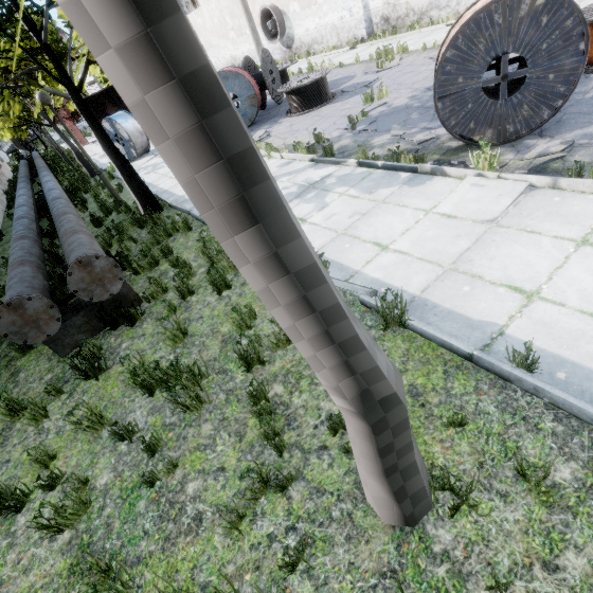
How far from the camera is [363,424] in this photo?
178 cm

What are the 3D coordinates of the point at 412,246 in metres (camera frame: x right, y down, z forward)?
(1.64, -0.70, 4.77)

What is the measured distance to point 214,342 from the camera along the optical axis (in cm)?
471

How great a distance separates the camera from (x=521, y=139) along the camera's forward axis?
5.91 m

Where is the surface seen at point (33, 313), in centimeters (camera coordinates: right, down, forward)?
(-373, 26, 488)

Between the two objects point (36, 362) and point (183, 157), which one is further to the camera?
point (36, 362)

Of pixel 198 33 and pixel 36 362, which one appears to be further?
pixel 198 33

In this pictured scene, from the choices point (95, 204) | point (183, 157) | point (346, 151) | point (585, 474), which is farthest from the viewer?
point (95, 204)

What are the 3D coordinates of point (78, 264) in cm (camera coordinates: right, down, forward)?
(-315, -46, 498)

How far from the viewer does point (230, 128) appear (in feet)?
2.82

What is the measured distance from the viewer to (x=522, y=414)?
2685mm

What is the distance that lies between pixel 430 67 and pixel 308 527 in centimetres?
1358

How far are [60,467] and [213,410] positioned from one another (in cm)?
197

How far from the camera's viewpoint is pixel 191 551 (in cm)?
280

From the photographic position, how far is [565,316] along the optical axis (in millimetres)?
3186

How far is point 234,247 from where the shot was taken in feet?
3.38

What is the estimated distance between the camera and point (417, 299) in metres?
4.00

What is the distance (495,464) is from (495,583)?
0.75 m

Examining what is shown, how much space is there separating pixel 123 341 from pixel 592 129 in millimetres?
8232

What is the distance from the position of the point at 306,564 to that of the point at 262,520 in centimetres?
51

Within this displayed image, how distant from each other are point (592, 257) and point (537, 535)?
291 cm

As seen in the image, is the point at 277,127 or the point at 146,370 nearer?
the point at 146,370

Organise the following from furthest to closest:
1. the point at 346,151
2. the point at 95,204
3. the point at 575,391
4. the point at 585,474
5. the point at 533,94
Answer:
the point at 95,204
the point at 346,151
the point at 533,94
the point at 575,391
the point at 585,474
